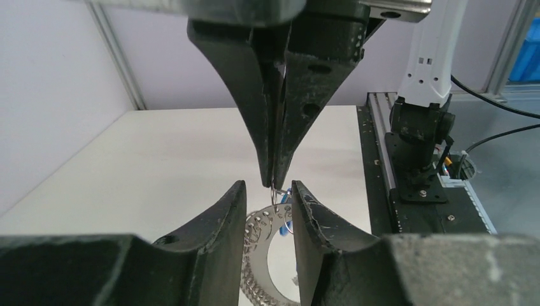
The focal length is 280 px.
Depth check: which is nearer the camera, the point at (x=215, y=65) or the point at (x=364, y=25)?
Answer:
the point at (x=364, y=25)
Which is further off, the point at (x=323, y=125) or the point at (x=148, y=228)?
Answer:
the point at (x=323, y=125)
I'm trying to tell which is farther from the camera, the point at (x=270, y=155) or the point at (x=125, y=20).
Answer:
the point at (x=125, y=20)
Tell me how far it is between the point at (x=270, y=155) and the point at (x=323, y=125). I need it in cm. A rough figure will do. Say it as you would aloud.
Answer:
fifty-three centimetres
